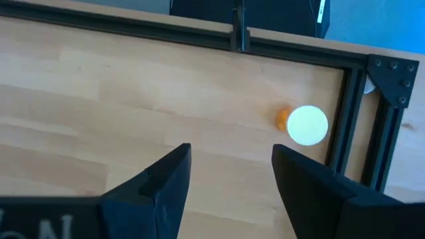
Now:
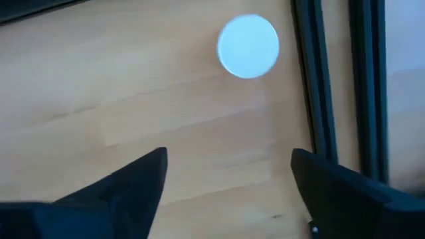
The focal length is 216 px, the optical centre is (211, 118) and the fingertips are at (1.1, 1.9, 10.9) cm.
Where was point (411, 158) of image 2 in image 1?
out of view
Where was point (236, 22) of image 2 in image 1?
[305, 108]
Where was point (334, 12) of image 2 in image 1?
[363, 126]
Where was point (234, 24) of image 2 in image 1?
[304, 108]
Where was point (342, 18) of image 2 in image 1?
[367, 132]
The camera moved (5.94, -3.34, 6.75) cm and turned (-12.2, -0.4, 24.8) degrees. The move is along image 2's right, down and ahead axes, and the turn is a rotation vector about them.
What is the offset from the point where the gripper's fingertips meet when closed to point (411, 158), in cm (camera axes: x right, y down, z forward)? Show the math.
Same point in image 1: out of view, so can't triangulate
Depth by eye ≈ 24.0 cm
Right of the camera ≈ 22.5 cm
Down from the camera ≈ 4.5 cm
Offset = (right, down, depth) - fingertips = (22.5, 4.5, 24.0) - (1.1, 1.9, 10.9) = (21.4, 2.6, 13.1) cm
If I closed now, would that point be between the fingertips? no
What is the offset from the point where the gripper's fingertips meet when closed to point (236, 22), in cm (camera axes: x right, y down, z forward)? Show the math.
Same point in image 1: (305, 108)
Lens distortion: small
Without the rotation = (305, 108) rotated by (12.2, 0.4, -24.8) degrees = (288, 20)
Shift in x = 288 - 236 = 52 px
Pixels from centre = 288 - 211 = 77 px
Depth = (focal length * move right - pixels from centre * move ahead) / shift = (216 * 5.94 - 77 * 6.75) / 52 = (1283.04 - 519.75) / 52 = 763.29 / 52 = 14.7 cm
Right of the camera = (x - centre x) * depth / focal length = (236 - 211) * 14.7 / 216 = 1.7 cm
Down from the camera = (y - centre y) * depth / focal length = (22 - 118) * 14.7 / 216 = -6.5 cm
Offset = (right, down, depth) - fingertips = (1.7, -6.5, 14.7) - (1.1, 1.9, 10.9) = (0.6, -8.4, 3.8) cm
If I closed now, would that point be between the fingertips? no
